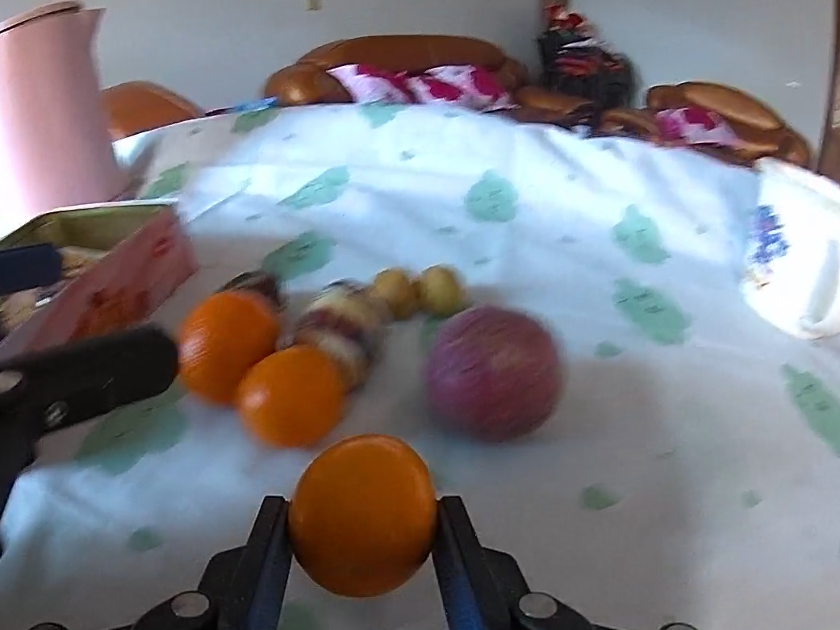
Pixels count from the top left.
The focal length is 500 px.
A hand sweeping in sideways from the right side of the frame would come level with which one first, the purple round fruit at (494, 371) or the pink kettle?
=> The purple round fruit.
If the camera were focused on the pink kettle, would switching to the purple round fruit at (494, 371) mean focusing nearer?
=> Yes.
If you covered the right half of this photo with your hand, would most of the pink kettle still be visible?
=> Yes.
